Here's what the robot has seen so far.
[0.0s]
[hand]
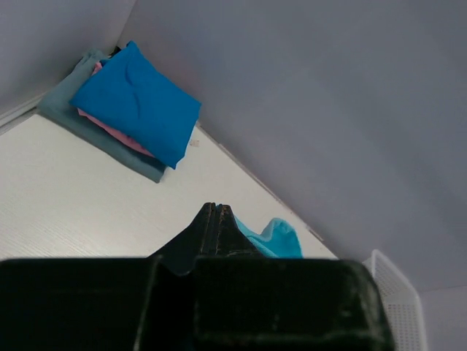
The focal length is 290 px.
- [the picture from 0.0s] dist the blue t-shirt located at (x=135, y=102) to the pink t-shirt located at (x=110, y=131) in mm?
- 75 millimeters
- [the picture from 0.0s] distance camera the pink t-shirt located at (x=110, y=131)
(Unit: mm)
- 546 millimeters
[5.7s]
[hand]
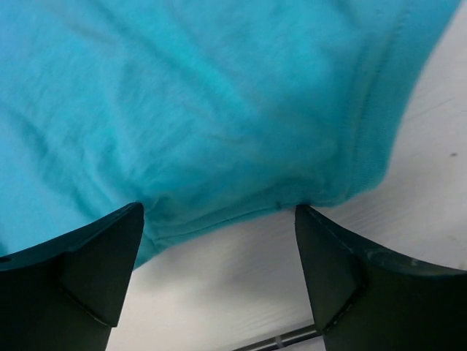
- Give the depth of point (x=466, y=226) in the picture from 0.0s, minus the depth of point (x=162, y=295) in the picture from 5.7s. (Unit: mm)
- 543 millimeters
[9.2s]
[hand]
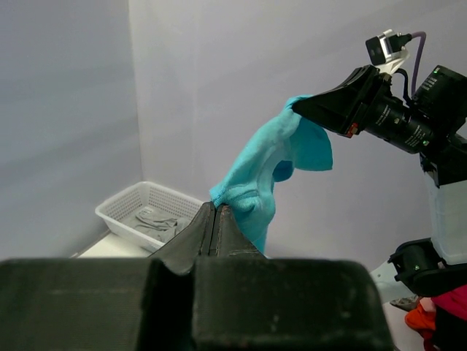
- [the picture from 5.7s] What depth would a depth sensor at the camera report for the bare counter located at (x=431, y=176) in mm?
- 132 millimeters
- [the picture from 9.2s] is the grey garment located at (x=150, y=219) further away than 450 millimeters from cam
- Yes
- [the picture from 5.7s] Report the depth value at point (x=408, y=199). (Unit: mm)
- 138 millimeters
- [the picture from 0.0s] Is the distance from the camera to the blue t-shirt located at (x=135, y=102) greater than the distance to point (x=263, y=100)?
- No
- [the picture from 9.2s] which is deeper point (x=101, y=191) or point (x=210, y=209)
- Point (x=101, y=191)
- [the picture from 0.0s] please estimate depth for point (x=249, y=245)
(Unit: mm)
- 91 millimeters
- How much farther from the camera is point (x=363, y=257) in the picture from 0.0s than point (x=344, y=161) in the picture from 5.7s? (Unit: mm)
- 801 millimeters
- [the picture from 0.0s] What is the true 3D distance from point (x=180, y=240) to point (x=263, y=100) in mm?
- 650 millimeters
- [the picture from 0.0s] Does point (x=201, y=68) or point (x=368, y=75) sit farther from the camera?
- Point (x=201, y=68)
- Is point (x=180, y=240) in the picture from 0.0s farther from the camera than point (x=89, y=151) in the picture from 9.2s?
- No
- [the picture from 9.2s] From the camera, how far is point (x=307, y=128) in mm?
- 444 millimeters
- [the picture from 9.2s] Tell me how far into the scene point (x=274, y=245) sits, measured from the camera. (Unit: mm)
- 1021 millimeters
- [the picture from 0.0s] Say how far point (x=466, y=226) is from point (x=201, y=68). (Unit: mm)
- 784 millimeters
